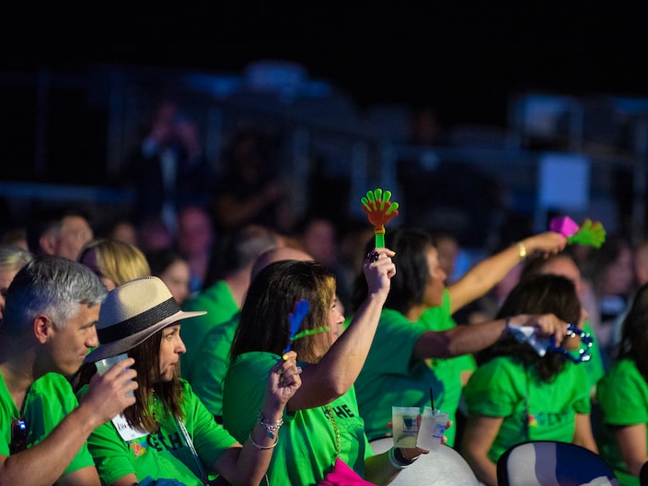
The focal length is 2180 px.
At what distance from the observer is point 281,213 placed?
70.6 feet

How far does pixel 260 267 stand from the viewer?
11.0 m

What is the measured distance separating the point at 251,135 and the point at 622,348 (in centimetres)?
1078

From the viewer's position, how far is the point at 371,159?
22.2m

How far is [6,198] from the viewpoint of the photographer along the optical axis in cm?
1930

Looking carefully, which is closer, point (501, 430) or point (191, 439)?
point (191, 439)

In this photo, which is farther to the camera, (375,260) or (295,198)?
(295,198)

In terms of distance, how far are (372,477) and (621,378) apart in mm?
2744

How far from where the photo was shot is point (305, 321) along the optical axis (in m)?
8.12

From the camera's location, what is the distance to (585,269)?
1824 centimetres

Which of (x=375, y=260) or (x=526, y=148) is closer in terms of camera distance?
(x=375, y=260)

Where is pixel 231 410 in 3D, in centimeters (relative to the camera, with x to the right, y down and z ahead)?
(-35, 63, 828)

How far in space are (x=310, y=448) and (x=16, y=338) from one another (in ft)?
4.11

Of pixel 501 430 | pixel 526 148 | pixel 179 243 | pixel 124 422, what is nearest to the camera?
pixel 124 422

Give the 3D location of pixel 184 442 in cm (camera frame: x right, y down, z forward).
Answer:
(-51, 74, 805)

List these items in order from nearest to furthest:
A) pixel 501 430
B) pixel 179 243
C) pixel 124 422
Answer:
pixel 124 422
pixel 501 430
pixel 179 243

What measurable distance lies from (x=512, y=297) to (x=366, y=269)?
3.74m

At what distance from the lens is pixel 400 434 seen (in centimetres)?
810

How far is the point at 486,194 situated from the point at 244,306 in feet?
44.2

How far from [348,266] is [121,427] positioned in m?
10.5

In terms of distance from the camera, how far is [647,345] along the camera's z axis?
35.8 feet

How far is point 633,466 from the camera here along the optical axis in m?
10.8

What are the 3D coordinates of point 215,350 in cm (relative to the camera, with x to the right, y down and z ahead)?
(-52, 51, 1044)
